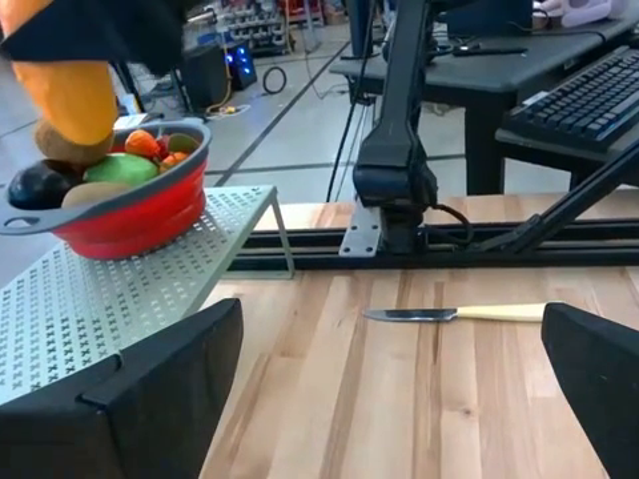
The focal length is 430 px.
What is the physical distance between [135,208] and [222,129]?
12.426ft

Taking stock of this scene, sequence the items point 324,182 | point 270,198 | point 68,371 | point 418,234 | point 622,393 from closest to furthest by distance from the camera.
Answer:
point 622,393 < point 68,371 < point 270,198 < point 418,234 < point 324,182

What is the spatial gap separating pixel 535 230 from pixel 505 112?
0.927 ft

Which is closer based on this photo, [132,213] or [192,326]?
[192,326]

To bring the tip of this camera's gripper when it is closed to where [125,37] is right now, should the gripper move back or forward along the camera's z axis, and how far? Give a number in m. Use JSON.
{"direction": "forward", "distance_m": 0.116}

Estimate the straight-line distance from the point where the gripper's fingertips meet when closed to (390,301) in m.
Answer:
0.408

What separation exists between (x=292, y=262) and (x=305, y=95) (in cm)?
421.6

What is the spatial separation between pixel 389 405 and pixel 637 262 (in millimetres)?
335

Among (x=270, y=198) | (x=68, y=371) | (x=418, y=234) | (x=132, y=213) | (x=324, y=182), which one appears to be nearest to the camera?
(x=68, y=371)

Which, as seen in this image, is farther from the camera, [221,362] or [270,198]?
[270,198]

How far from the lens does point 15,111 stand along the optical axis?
17.359 ft

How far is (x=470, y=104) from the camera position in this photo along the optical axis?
713 mm

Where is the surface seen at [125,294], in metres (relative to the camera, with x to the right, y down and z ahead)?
(-0.167, 0.048, 0.386)

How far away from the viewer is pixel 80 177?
0.431 meters

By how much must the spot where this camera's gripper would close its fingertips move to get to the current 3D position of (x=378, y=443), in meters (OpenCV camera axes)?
(0.032, 0.155, 0.256)

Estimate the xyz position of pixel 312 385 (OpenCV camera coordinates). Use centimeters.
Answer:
(-0.7, 14.6, 43.2)

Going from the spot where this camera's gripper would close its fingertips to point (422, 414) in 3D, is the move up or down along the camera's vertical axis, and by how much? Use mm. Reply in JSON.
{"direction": "down", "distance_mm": 137}

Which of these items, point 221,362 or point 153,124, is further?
point 153,124

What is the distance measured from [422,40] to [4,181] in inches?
166.44

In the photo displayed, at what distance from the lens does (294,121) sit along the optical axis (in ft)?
12.588

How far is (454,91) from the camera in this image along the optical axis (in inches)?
28.36

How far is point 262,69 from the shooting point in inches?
207.07

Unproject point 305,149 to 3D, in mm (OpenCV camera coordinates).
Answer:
(-99, -675, 3272)

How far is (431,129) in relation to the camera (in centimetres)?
309.8

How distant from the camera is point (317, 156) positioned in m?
3.135

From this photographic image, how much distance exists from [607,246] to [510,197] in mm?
178

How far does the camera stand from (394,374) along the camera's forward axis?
421mm
